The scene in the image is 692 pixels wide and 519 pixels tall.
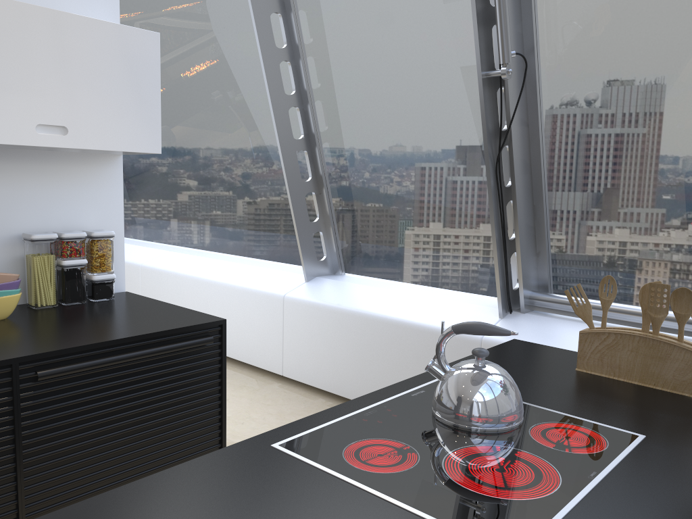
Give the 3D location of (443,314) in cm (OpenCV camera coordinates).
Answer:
(56, 32, 344)

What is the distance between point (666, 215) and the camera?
2815 millimetres

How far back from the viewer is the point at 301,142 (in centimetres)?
410

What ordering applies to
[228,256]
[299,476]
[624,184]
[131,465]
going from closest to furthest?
[299,476]
[131,465]
[624,184]
[228,256]

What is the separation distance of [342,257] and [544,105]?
1.89m

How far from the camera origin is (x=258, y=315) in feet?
14.3

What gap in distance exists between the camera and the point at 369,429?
4.48ft

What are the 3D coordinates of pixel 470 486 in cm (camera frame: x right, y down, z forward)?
(23, 42, 112)

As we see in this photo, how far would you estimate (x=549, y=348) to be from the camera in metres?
2.11

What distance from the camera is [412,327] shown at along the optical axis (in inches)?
135

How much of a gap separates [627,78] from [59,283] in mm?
2684

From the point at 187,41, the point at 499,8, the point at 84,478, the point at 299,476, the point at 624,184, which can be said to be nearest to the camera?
the point at 299,476

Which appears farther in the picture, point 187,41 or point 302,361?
point 187,41

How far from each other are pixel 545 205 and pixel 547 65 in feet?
2.33

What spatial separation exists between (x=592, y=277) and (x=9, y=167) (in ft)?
9.30

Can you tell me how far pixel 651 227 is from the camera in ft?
9.45

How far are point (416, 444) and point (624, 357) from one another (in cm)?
83

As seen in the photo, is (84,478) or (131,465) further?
(131,465)

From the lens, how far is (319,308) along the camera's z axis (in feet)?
12.9

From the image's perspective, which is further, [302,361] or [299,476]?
[302,361]

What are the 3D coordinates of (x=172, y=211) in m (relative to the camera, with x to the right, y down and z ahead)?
(-1.67, -0.47, 5.77)

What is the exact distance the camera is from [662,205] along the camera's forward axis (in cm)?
281

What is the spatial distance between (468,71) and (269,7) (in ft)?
4.59
